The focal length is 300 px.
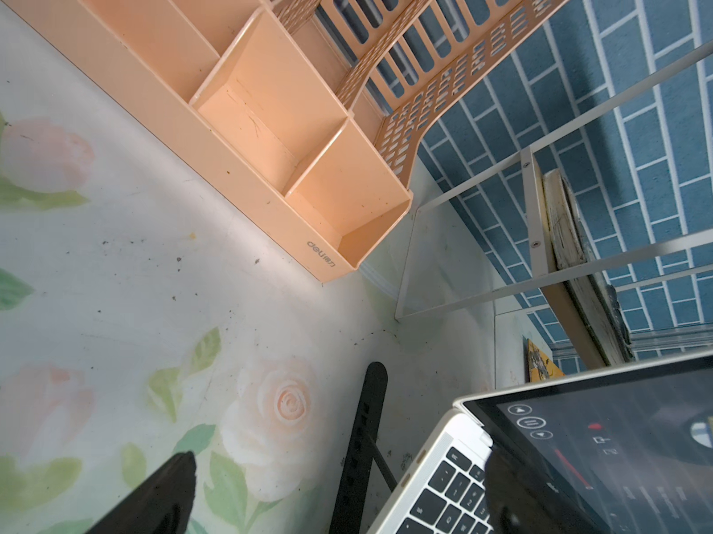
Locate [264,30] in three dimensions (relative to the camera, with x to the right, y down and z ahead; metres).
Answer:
(-0.057, -0.137, 0.187)

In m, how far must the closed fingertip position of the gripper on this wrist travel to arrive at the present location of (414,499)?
0.113

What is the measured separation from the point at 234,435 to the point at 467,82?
1.193ft

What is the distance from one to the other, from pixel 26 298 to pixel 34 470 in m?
0.076

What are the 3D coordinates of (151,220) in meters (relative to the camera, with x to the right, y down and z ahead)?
(-0.134, -0.028, 0.190)

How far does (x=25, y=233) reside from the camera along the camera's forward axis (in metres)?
0.145

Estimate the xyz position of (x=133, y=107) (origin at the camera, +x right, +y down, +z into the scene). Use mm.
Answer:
(-146, -97, 191)

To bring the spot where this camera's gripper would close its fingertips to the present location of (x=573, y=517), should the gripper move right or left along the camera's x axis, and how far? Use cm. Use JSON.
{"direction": "right", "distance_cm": 5.1}

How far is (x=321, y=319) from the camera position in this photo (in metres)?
0.270

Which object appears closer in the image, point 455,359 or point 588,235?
point 455,359

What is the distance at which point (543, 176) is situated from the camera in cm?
37.1

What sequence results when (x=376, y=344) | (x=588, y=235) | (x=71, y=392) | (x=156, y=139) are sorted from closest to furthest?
(x=71, y=392), (x=156, y=139), (x=376, y=344), (x=588, y=235)

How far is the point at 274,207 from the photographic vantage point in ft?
0.724

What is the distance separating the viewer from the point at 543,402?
0.563 feet

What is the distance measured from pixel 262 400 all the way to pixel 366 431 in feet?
0.333

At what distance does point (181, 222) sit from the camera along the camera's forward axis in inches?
7.99

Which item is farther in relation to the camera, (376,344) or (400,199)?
(376,344)

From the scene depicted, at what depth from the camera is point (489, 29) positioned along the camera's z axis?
364mm

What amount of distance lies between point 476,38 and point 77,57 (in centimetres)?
39.0

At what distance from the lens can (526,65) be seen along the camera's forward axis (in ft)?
1.412

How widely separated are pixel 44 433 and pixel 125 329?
0.178 ft

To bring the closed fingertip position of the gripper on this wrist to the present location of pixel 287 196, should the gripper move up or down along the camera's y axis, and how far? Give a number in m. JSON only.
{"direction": "up", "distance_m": 0.103}

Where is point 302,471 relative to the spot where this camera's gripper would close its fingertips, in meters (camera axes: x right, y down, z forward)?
(-0.036, 0.091, 0.126)

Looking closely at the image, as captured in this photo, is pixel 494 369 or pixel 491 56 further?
pixel 494 369

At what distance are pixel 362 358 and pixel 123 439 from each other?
0.193 m

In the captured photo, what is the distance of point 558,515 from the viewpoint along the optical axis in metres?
0.064

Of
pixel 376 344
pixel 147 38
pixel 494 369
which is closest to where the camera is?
pixel 147 38
